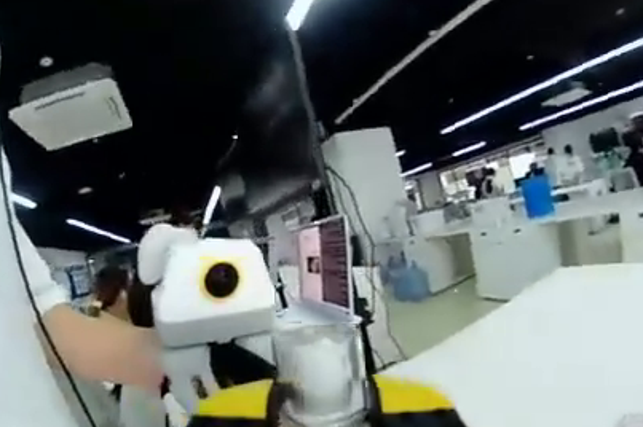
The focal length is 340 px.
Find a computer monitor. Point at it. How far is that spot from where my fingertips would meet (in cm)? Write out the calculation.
Where the fingertips would meet: at (351, 369), depth ≈ 12.8 cm
Computer monitor: at (324, 250), depth ≈ 86.2 cm
Ahead = object depth − fingertip depth = 86.2 − 12.8 = 73.4 cm
Right of the fingertips ≈ -0.8 cm
Down from the fingertips ≈ -0.8 cm
Straight-line distance = √(ahead² + right² + down²) = √(73.4² + (-0.8)² + (-0.8)²) = 73.4 cm
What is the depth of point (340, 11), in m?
2.314
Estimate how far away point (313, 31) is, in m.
2.543
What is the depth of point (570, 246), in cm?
248.2
